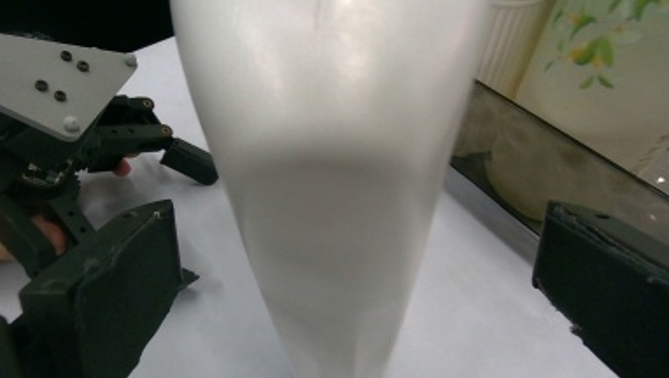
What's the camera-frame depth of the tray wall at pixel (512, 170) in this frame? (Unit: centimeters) 23.4
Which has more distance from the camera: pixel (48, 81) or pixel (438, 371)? pixel (438, 371)
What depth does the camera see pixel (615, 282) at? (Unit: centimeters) 6.7
